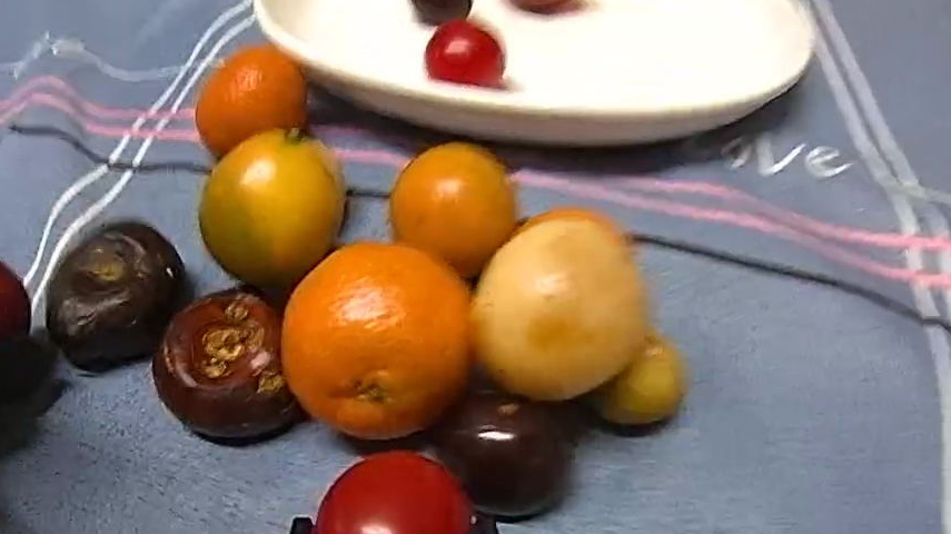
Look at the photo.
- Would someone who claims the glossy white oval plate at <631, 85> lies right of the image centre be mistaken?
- No
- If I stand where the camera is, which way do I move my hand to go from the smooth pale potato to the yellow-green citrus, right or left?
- Left
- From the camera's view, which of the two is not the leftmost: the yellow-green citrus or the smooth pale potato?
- The smooth pale potato
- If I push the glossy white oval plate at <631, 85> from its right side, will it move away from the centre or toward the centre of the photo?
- Toward the centre
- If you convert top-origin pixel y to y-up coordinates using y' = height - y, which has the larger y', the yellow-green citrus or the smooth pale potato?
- The yellow-green citrus
